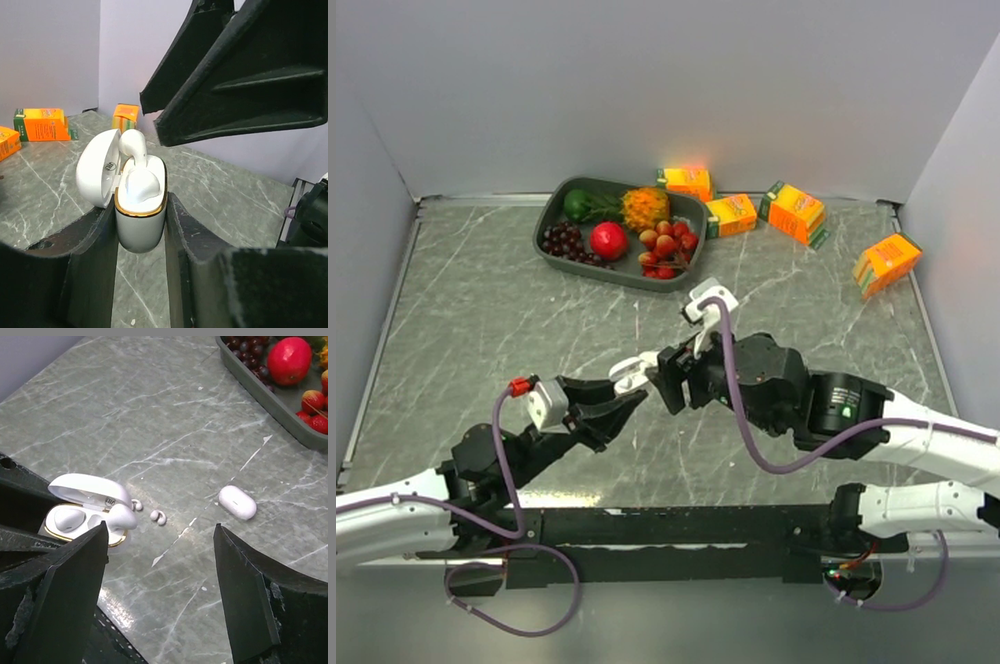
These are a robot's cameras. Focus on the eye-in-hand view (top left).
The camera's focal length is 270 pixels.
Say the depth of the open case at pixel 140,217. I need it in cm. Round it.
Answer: about 10 centimetres
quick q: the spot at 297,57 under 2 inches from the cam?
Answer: nope
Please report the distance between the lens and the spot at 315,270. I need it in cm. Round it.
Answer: about 3 centimetres
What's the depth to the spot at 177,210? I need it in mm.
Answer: about 111 millimetres
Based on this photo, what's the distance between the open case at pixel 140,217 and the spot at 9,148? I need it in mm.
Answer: about 639 millimetres
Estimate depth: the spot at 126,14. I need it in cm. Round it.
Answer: about 79 centimetres
